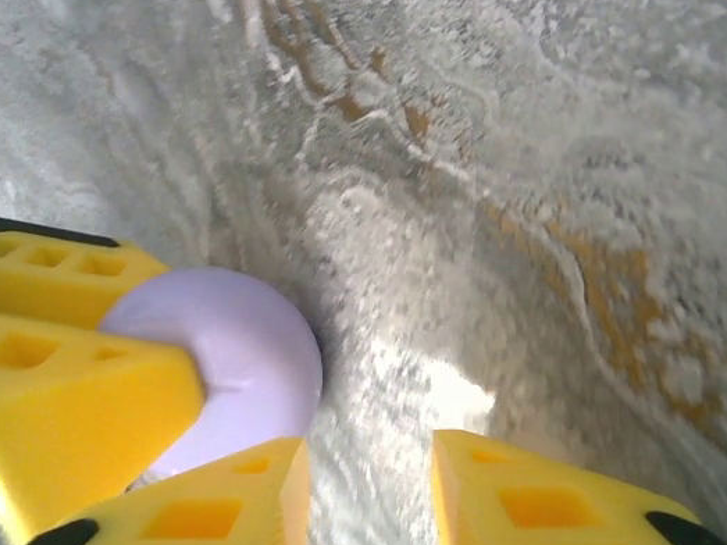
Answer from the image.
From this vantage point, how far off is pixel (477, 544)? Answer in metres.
0.062m
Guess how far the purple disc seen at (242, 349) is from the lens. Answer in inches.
4.3in
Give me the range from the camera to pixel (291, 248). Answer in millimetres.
121mm
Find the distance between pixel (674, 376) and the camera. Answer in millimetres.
73mm
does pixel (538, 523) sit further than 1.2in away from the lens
Yep
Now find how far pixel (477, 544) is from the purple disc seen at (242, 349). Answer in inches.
2.5in
